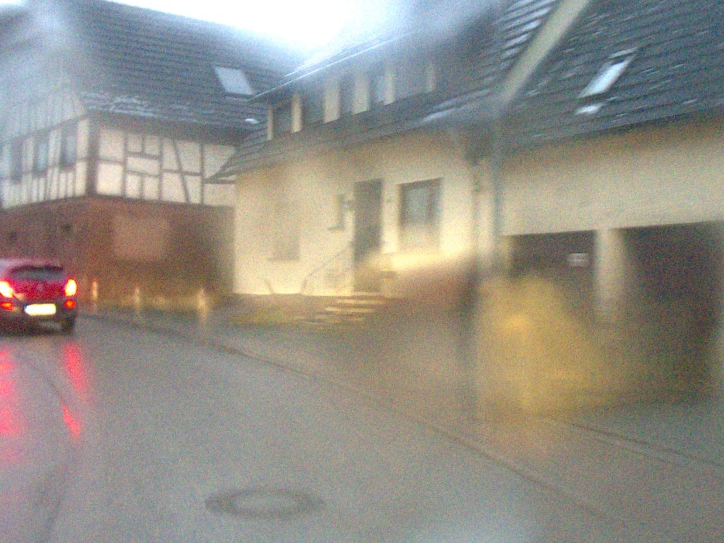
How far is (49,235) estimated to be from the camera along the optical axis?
89.6 feet

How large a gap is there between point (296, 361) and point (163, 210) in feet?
43.9

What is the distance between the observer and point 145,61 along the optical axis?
27959 mm

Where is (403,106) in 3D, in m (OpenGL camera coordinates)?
(0.83, 3.17, -19.08)

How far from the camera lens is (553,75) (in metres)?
16.5

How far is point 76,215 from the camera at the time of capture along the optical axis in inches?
1009

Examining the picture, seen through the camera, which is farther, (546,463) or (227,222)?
(227,222)

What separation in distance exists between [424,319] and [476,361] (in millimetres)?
4522

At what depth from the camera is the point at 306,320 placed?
2215 cm

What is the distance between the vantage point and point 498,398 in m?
10.3

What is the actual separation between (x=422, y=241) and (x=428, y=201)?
0.80 metres

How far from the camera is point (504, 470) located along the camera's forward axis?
7194 millimetres

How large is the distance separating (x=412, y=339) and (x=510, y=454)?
35.6 feet

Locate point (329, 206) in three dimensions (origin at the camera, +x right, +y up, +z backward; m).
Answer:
(-0.76, 1.43, -21.73)

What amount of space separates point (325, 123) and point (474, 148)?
6.01 m

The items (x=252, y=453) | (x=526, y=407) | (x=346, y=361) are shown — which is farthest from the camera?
(x=346, y=361)

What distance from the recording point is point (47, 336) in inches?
686

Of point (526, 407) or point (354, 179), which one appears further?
point (354, 179)

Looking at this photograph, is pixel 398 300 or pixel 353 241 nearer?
pixel 398 300

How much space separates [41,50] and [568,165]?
1893 cm

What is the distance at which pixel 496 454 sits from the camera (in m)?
7.74

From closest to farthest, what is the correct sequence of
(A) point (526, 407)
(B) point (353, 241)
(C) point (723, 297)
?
(A) point (526, 407) → (C) point (723, 297) → (B) point (353, 241)

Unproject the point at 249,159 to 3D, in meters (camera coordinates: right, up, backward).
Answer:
(-3.01, 2.84, -24.99)
